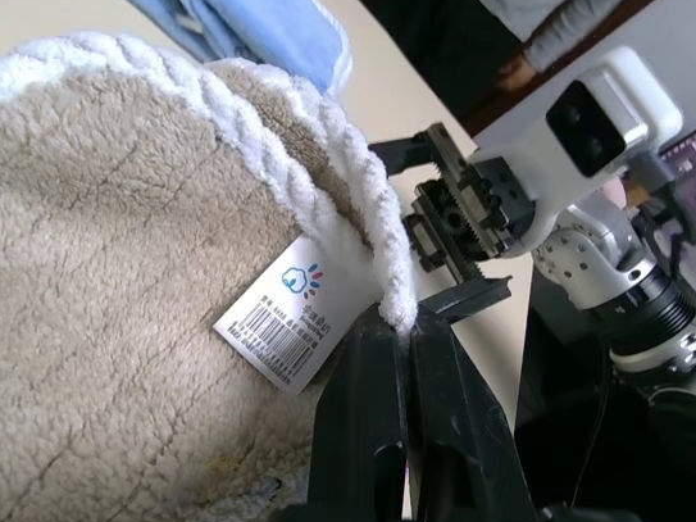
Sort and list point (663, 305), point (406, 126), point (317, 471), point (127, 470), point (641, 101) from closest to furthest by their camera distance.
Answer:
point (317, 471)
point (127, 470)
point (641, 101)
point (663, 305)
point (406, 126)

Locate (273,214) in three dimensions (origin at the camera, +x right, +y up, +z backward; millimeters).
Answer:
(-24, 15, -167)

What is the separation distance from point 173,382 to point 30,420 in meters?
0.037

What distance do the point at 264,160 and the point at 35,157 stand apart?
0.226 feet

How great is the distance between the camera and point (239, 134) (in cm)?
16.7

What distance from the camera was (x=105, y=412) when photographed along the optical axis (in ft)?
0.461

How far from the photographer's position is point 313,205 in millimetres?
167

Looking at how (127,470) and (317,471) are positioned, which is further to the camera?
(127,470)

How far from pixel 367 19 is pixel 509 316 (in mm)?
426

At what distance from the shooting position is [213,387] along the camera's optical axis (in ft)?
0.492

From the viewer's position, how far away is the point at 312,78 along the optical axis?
35.9 cm

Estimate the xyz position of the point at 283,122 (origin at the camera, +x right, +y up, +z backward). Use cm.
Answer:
(-2.2, 4.7, -17.2)

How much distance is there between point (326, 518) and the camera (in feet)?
0.242

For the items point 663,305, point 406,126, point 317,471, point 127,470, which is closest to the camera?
point 317,471

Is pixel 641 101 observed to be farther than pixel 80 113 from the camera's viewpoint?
Yes

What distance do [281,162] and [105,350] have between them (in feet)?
0.259

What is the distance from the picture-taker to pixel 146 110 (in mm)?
162

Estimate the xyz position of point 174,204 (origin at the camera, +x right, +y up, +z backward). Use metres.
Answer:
(-0.056, 0.018, -0.163)

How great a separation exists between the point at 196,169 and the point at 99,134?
0.031 metres

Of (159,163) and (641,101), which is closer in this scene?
(159,163)

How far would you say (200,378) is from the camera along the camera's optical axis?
0.150 metres

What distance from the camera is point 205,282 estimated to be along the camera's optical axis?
15.9 cm
